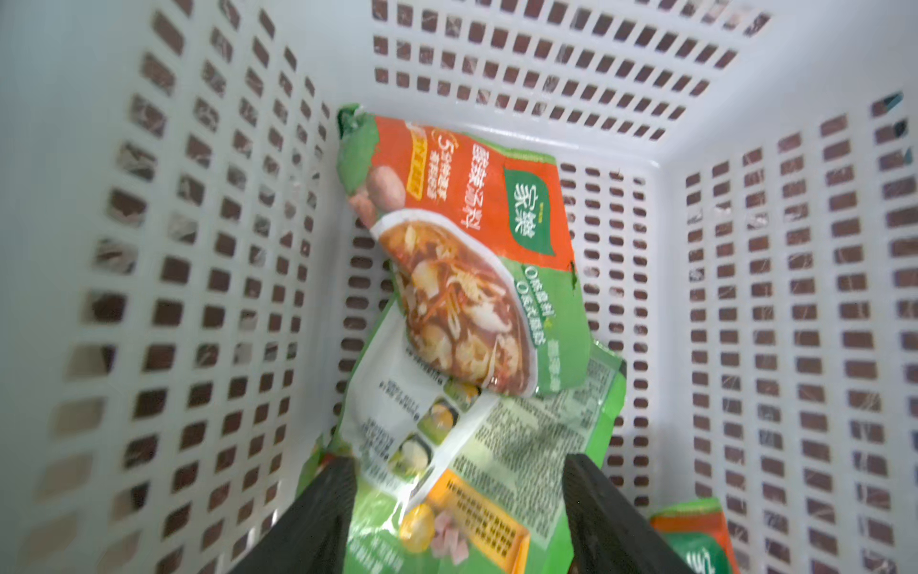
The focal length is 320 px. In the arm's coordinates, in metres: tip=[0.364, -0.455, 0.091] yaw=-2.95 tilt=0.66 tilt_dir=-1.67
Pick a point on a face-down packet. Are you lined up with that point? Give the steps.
Face-down packet: pixel (446, 447)
Going straight down, the gripper lands at: (436, 429)
Error right in the image ≈ 0.006 m
Error up in the image ≈ -0.008 m
Image right, in the arm's axes = (cos(yaw), sin(yaw)) = (cos(-2.95), sin(-2.95)) = (-0.982, -0.190)
Image up, in the arm's axes = (-sin(yaw), cos(yaw)) = (0.190, -0.982)
Move = error right * image right + error up * image up = 0.006 * (-0.982, -0.190) + (-0.008) * (0.190, -0.982) = (-0.007, 0.007) m
Target = tip + move = (0.364, -0.455) + (-0.007, 0.007) = (0.357, -0.448) m
Distance to move = sqrt((-0.007)^2 + 0.007^2) = 0.010 m
Lined up (within 0.02 m)? 0.010 < 0.02, so yes
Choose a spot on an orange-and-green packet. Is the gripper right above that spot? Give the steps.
Orange-and-green packet: pixel (462, 259)
Going straight down, the gripper lands at: (436, 429)
Error right in the image ≈ 0.010 m
Error up in the image ≈ 0.068 m
Image right, in the arm's axes = (cos(yaw), sin(yaw)) = (cos(-2.95), sin(-2.95)) = (-0.982, -0.190)
Image up, in the arm's axes = (-sin(yaw), cos(yaw)) = (0.190, -0.982)
Move = error right * image right + error up * image up = 0.010 * (-0.982, -0.190) + 0.068 * (0.190, -0.982) = (0.003, -0.069) m
Target = tip + move = (0.364, -0.455) + (0.003, -0.069) = (0.367, -0.524) m
Distance to move = sqrt(0.003^2 + (-0.069)^2) = 0.069 m
Lined up (within 0.02 m)? 0.069 >= 0.02, so no
